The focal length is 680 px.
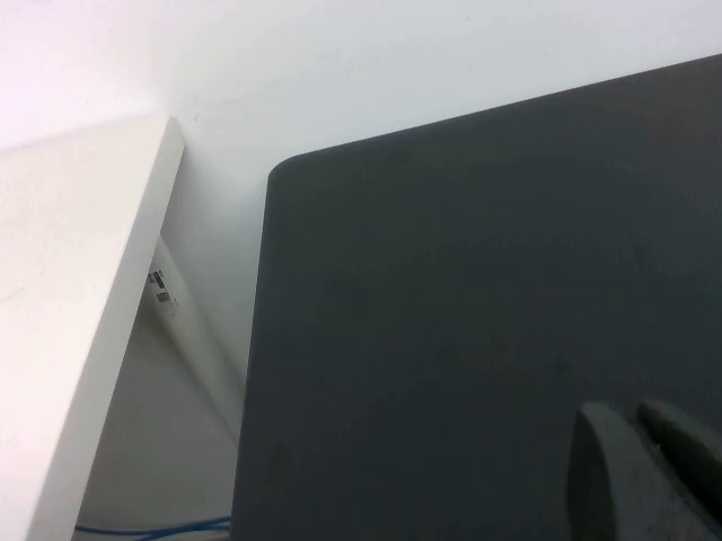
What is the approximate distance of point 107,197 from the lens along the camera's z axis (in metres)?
0.552

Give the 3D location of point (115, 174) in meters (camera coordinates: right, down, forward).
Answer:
(-0.208, -0.087, 0.580)

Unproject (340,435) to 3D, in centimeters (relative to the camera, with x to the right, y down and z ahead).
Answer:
(-1.4, 9.4, 40.7)

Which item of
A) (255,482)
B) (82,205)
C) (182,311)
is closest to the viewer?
(255,482)

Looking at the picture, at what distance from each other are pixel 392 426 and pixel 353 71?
324 millimetres

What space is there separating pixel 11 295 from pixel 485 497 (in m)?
0.346

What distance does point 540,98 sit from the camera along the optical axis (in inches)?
23.77

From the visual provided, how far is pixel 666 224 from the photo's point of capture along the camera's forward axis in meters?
0.487

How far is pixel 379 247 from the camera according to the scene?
21.11 inches

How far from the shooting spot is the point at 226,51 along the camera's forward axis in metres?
0.578

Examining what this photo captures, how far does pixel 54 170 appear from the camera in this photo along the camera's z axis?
60.8cm

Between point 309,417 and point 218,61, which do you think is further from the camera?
point 218,61

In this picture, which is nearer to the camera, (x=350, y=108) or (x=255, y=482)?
(x=255, y=482)

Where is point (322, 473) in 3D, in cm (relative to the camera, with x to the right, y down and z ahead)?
(-2.4, 11.1, 38.9)

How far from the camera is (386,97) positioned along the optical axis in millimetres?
603

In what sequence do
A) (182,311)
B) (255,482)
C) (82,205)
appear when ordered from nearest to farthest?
(255,482)
(82,205)
(182,311)

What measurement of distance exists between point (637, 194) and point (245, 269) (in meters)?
0.398

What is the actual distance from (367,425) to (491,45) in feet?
1.124

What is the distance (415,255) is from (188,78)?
25.4 cm

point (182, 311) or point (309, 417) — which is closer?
point (309, 417)

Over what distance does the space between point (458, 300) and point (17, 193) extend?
390 millimetres

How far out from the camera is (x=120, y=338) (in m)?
0.463

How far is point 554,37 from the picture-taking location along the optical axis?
572mm
